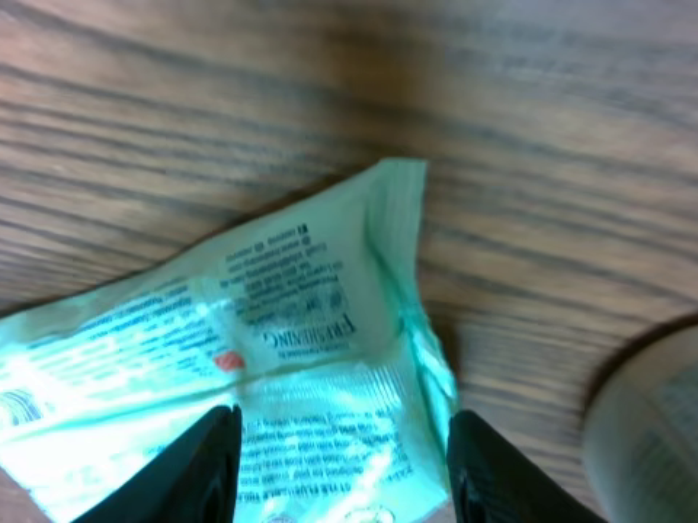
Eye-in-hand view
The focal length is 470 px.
Sweeping across the picture rightward, which of the small code at (18, 400) or the teal packet at (272, 326) gets touched first?

The small code.

If the teal packet at (272, 326) were turned to face toward the small code at (18, 400), which way would it face in the image, left or right?

Left.

